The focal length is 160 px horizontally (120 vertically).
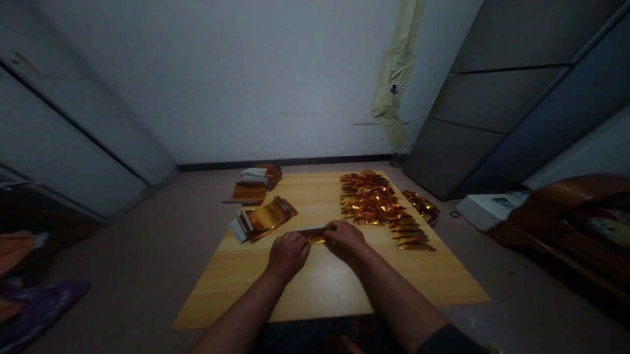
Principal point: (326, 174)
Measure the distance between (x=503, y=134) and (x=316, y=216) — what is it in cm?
119.5

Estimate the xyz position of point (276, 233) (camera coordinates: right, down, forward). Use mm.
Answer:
(-144, 223, 444)

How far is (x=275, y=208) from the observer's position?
0.499 meters

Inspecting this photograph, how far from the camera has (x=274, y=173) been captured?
2.159 ft

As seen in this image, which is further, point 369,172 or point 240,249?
point 369,172

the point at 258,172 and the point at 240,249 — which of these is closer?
the point at 240,249

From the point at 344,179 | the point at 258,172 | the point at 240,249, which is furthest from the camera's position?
the point at 344,179

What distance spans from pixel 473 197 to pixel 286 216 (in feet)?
4.233

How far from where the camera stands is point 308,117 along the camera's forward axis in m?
1.534

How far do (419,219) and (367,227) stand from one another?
17.4 cm

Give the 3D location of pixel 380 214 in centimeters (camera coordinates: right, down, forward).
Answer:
(16.6, 16.5, 48.5)

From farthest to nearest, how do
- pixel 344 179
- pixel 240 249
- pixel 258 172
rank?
pixel 344 179 → pixel 258 172 → pixel 240 249

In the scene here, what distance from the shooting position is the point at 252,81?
4.056 feet

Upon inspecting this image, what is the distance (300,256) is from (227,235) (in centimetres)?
24.6

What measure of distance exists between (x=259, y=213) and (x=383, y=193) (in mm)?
424

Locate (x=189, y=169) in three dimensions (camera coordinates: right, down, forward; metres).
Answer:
(-1.661, -0.084, 1.870)

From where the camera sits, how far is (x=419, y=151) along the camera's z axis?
1.416m

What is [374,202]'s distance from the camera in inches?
19.98

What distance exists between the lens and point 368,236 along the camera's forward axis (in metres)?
0.436

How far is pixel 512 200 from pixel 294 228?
1.471m

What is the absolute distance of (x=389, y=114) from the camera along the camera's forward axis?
1518 mm

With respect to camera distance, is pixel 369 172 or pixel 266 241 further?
pixel 369 172

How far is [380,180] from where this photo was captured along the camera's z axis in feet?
2.196
